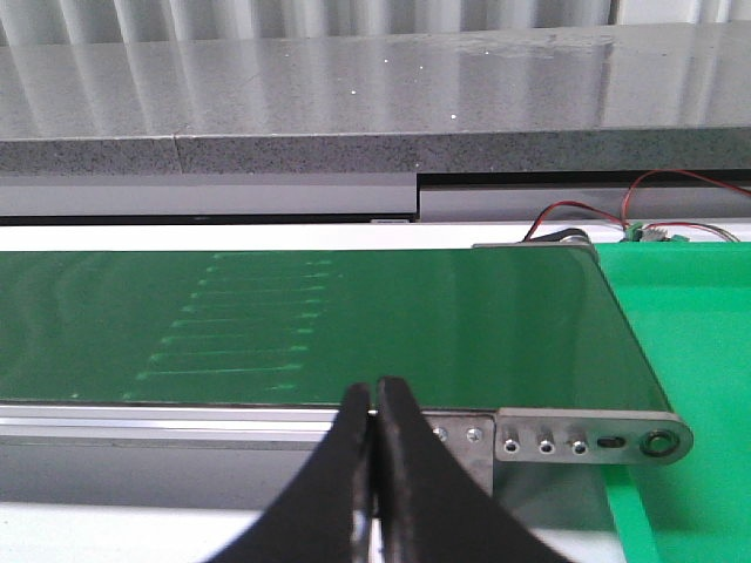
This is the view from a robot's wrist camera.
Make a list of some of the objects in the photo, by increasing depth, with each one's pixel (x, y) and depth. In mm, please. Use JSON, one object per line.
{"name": "dark green board", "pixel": [516, 326], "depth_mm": 304}
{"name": "green sheet", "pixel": [688, 305], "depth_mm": 423}

